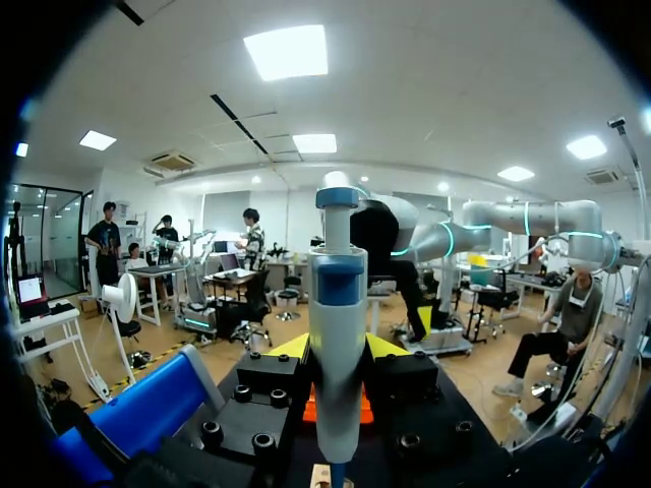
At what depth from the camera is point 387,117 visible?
2098 mm

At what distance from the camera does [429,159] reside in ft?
10.382

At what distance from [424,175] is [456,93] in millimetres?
2419

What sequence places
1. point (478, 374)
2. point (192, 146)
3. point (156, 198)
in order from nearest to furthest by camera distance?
point (478, 374) → point (192, 146) → point (156, 198)

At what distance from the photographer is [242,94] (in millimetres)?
1551

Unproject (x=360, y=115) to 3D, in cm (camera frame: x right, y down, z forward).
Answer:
(28.9, -160.4, 211.0)

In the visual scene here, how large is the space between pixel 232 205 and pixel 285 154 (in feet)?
9.534

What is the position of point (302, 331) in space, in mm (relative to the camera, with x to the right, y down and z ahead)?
(-422, 997, 2632)

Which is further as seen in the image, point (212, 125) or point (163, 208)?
point (163, 208)

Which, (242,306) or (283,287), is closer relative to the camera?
(242,306)

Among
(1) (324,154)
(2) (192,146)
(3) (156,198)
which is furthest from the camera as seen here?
(3) (156,198)

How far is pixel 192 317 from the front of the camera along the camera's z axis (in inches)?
84.99

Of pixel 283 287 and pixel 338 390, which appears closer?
pixel 338 390

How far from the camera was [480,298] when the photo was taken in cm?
242.6

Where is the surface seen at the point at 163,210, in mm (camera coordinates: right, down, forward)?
(-4259, -1076, 4011)

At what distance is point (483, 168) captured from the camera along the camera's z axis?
3051 millimetres

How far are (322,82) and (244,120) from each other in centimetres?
113.1

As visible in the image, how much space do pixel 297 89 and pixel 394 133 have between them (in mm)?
1438

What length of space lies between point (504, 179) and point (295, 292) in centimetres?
474.2

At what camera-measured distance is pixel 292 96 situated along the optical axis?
1.713 meters

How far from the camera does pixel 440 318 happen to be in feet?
6.594

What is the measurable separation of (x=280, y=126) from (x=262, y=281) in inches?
77.40

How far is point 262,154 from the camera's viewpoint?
126.90 inches
